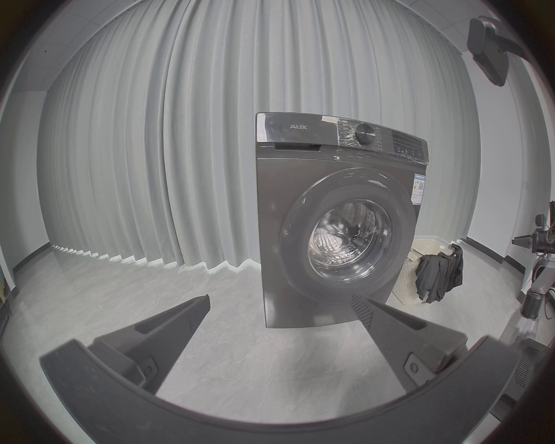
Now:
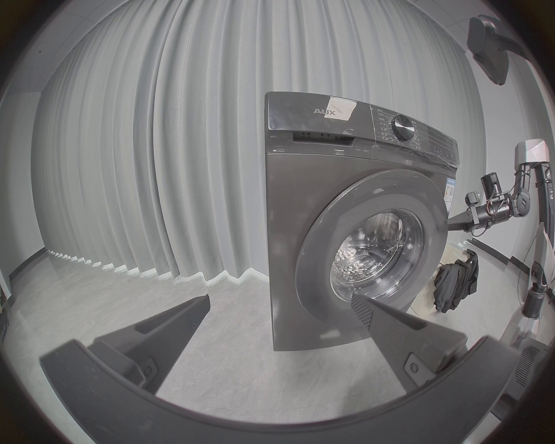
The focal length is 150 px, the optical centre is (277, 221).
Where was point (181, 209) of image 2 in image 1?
[187, 204]
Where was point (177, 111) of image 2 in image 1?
[185, 117]
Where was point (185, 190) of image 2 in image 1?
[192, 187]
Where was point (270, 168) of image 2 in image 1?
[259, 169]
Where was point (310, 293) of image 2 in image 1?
[291, 267]
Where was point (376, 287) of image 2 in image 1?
[353, 271]
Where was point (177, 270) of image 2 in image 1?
[182, 259]
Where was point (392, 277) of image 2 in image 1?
[368, 261]
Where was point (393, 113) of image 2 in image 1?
[357, 122]
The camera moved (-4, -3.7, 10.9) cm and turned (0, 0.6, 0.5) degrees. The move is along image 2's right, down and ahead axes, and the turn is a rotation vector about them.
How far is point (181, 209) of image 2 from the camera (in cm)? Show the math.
In image 1: (187, 204)
Lens distortion: too large to triangulate
Estimated depth ~ 82.5 cm
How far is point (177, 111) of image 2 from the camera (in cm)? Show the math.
In image 1: (185, 117)
Lens distortion: too large to triangulate
Estimated depth ~ 61.0 cm
